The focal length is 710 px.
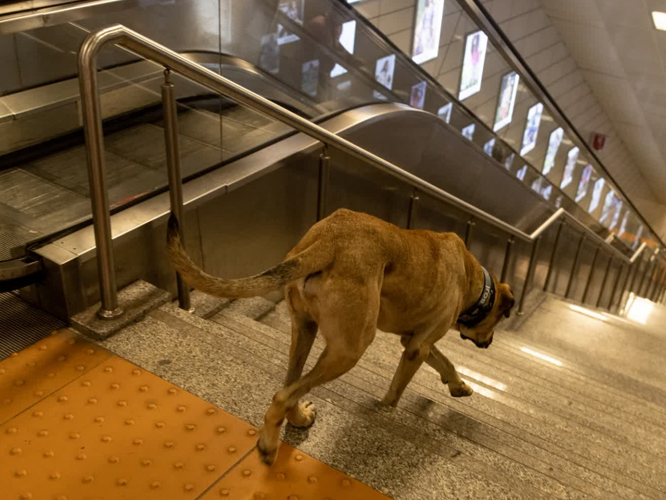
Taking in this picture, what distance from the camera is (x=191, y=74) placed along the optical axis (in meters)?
2.61

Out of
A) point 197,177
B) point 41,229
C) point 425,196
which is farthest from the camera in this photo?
point 425,196

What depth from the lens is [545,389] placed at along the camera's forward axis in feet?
12.9

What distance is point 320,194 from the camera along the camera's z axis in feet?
12.1

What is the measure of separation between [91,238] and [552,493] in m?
1.94

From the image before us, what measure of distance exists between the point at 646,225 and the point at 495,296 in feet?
33.9

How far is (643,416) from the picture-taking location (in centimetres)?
402

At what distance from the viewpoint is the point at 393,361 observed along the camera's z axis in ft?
11.9

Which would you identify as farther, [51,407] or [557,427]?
[557,427]

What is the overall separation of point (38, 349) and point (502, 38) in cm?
441

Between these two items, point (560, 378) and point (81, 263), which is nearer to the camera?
point (81, 263)

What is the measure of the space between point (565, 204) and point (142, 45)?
6.37 metres

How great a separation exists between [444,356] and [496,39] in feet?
11.7

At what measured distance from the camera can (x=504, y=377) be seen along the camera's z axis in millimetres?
3939

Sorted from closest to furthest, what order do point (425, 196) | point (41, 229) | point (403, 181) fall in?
point (41, 229)
point (403, 181)
point (425, 196)

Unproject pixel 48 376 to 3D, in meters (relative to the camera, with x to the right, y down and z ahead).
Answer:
(-1.00, 0.44, 2.52)

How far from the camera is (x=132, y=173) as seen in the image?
304cm

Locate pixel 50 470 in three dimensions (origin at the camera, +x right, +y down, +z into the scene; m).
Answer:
(-0.84, 0.66, 2.14)

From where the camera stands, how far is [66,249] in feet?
9.04

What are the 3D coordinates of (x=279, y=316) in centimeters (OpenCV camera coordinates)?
(-27, 34, 366)

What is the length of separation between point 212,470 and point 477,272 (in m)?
1.24

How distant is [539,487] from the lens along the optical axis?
2.31m

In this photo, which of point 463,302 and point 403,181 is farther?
point 403,181
